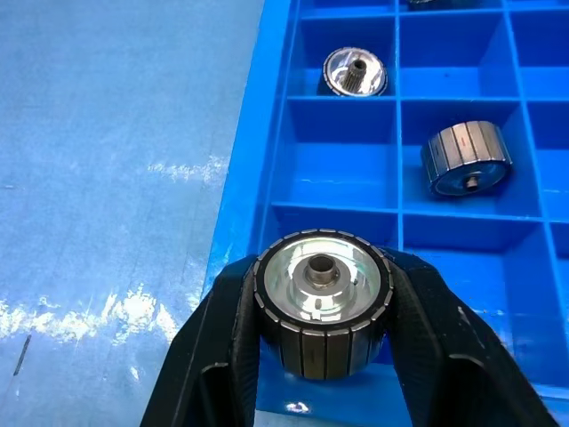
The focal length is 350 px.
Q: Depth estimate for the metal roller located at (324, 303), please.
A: About 8.5 centimetres.
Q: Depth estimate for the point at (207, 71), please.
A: About 22.8 centimetres.
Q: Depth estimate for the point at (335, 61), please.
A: About 17.7 centimetres.
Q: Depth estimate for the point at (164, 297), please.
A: About 16.8 centimetres.
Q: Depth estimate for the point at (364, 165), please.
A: About 17.9 centimetres.
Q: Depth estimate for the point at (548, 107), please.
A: About 14.8 centimetres.
